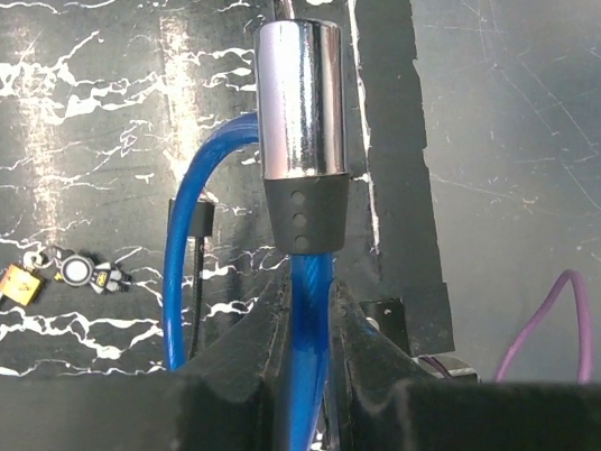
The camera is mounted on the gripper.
i need the depth for the surface at (x=336, y=48)
Measure in m. Just the number. -> 0.125
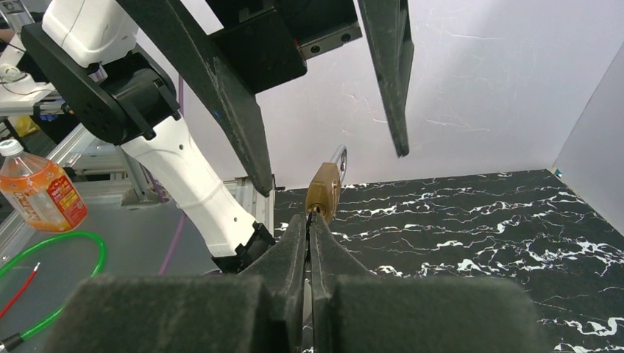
i need the depth for the surface at (x=505, y=157)
Measure in m. Just the number. -> 0.814
